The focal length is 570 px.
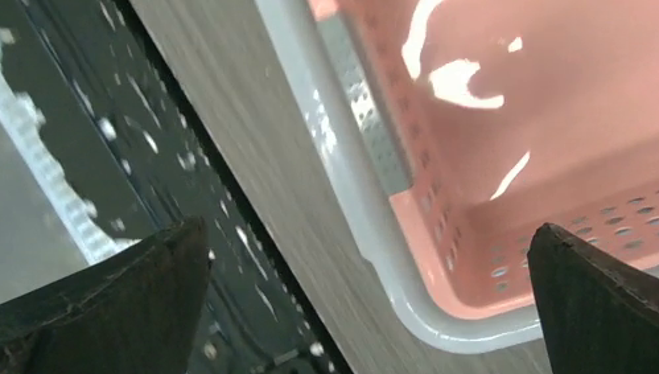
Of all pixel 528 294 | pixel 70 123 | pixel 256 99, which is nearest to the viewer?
pixel 528 294

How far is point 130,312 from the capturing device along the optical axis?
0.107 m

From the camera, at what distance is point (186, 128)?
1.320 feet

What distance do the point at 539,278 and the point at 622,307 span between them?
4.9 cm

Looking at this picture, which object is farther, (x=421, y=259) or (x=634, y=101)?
(x=634, y=101)

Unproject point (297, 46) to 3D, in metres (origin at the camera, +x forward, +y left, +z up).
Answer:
(0.257, 0.014, 0.063)

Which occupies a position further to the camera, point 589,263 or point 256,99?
point 256,99

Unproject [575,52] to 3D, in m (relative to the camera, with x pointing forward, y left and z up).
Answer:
(0.298, -0.134, 0.073)

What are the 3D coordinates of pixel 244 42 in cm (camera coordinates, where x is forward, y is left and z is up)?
(37.9, 5.5, 9.5)

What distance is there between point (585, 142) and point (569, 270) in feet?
0.709

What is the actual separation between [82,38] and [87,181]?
101mm

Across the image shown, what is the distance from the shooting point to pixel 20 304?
9.5cm

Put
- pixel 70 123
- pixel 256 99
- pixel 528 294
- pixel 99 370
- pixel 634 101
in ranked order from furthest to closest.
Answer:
pixel 70 123, pixel 256 99, pixel 634 101, pixel 528 294, pixel 99 370

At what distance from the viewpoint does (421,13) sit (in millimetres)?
312

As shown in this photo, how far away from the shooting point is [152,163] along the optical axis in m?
0.414

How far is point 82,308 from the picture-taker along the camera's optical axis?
92 millimetres

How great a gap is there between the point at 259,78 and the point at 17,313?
306 millimetres

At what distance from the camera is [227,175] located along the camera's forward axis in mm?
408

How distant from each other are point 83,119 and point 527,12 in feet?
1.011

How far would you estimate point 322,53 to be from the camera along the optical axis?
0.251 m

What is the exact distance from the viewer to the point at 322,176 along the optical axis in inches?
15.14

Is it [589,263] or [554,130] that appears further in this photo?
[554,130]

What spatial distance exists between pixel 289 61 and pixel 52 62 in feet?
0.768
